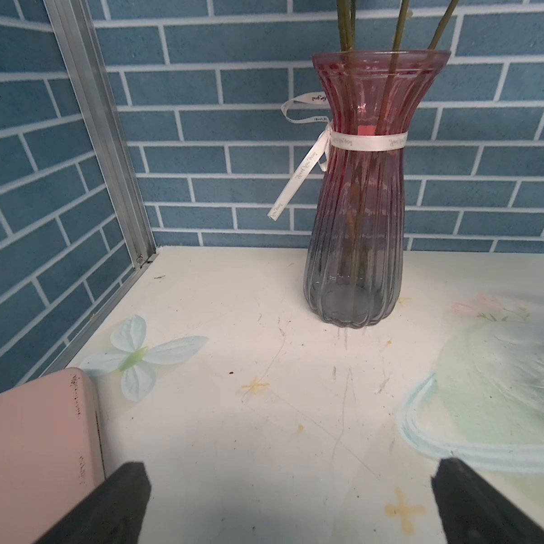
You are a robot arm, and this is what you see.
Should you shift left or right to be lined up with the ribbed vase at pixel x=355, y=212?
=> Right.
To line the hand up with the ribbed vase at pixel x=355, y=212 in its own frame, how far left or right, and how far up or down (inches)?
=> Move the gripper 2.2 in right and 1.0 in up.
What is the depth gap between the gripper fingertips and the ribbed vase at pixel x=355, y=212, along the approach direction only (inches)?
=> Looks like 7.9 in.
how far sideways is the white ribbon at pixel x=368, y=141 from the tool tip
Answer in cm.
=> 6.0 cm right, roughly.
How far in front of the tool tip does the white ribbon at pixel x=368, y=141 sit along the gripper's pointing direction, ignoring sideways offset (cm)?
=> Something like 19.3 cm.
